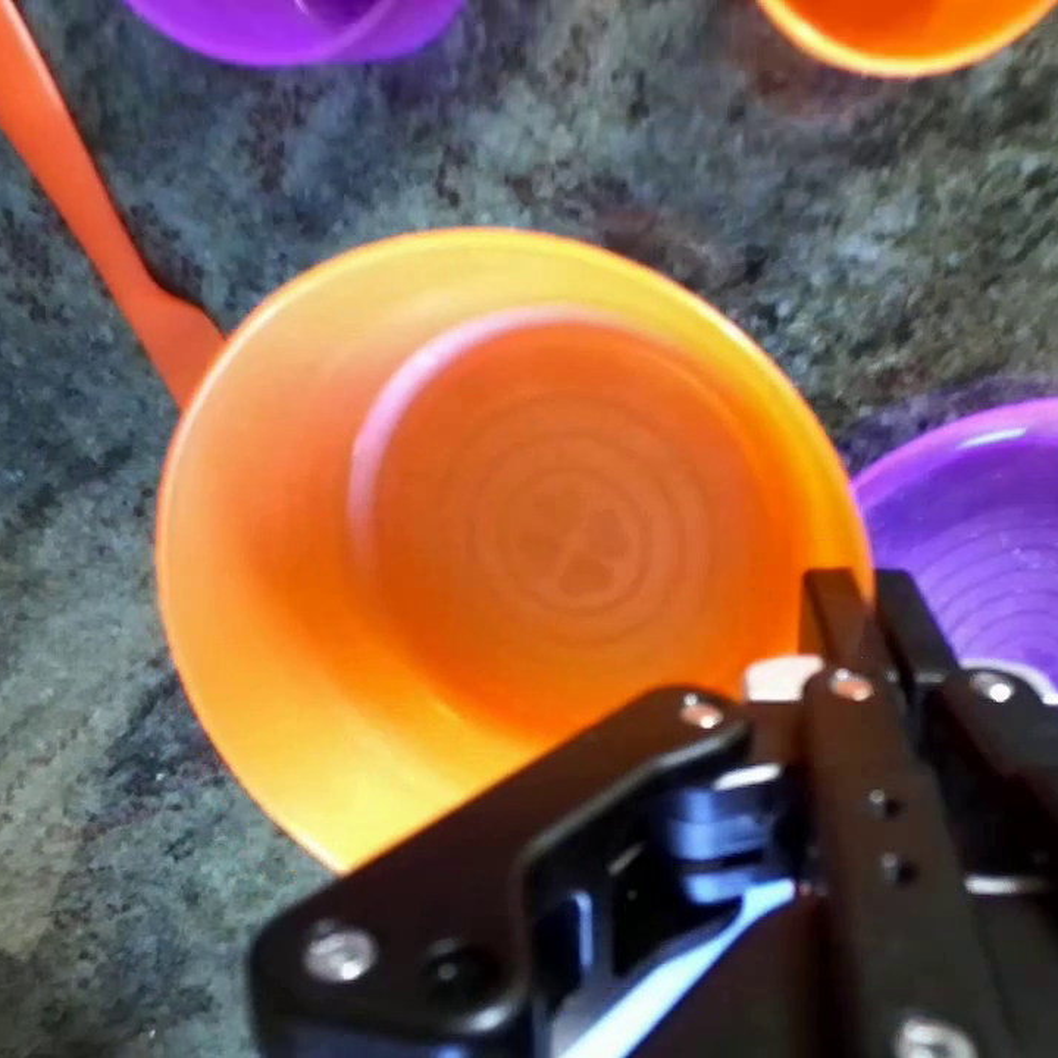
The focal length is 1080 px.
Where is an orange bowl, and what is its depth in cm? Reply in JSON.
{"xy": [509, 497], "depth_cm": 20.9}
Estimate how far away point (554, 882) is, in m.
0.098
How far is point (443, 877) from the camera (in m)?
0.094
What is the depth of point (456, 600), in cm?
21.7
